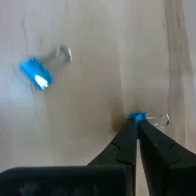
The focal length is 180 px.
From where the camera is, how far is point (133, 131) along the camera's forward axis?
85 millimetres

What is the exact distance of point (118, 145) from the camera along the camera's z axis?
0.071 m

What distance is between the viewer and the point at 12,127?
0.098 metres

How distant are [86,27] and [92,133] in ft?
0.197

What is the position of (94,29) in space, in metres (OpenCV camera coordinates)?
(-0.002, -0.038, 0.099)

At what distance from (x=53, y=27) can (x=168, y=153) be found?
8.2 centimetres

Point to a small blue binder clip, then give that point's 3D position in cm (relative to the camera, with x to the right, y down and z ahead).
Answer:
(138, 116), at (2.5, 1.1, 10.5)

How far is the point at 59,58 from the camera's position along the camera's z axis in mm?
97

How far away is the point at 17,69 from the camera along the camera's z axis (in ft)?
0.311

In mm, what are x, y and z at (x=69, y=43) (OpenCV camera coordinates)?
(-15, -29, 97)

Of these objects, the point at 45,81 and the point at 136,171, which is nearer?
the point at 45,81

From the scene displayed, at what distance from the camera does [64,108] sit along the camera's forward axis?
10.2 centimetres

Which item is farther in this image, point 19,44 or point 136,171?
point 136,171

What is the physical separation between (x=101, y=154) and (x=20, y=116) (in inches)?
2.12

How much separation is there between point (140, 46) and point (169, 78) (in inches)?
1.12

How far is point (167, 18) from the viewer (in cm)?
10.5

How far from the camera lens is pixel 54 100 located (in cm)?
10.0
